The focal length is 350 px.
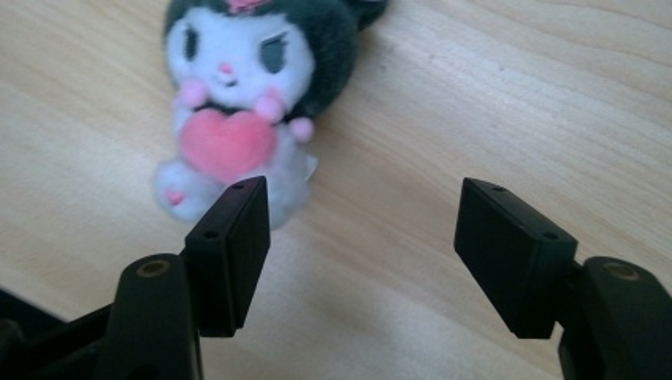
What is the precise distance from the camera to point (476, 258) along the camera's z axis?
0.09 metres

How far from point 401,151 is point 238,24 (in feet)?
0.29

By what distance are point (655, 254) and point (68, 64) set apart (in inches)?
11.54

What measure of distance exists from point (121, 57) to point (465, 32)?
16.1cm

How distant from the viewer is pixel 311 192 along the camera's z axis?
164 millimetres

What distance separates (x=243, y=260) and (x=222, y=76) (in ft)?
0.23

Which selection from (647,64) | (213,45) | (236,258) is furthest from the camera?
(647,64)

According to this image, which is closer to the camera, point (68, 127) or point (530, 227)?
point (530, 227)

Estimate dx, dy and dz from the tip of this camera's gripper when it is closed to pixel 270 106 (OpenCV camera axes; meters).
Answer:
(-0.031, -0.035, 0.004)

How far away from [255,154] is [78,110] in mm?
110

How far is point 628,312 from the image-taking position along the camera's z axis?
56 millimetres

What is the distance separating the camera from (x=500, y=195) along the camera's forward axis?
0.294 feet

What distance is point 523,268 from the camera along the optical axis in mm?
73

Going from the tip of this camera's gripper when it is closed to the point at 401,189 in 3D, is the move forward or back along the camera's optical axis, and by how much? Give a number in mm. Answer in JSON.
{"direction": "forward", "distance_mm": 51}

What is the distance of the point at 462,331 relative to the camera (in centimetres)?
16.7

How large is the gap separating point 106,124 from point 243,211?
0.13m

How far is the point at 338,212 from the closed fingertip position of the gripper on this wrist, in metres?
0.05

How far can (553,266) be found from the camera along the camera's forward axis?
0.07 m

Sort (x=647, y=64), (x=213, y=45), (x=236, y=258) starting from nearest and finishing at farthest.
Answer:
(x=236, y=258), (x=213, y=45), (x=647, y=64)

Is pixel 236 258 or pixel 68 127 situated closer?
pixel 236 258

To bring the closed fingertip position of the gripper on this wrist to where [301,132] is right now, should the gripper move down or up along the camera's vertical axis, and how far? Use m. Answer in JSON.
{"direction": "up", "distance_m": 0.028}

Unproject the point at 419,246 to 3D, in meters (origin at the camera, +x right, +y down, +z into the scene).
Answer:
(0.040, 0.027, 0.165)

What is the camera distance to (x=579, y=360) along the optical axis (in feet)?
0.21

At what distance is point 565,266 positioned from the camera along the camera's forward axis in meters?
0.07

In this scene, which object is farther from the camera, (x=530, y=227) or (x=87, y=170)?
(x=87, y=170)

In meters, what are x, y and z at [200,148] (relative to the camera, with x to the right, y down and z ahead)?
(-0.044, -0.014, 0.113)

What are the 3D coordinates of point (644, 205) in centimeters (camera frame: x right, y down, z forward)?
(14.7, 0.7, 16.3)
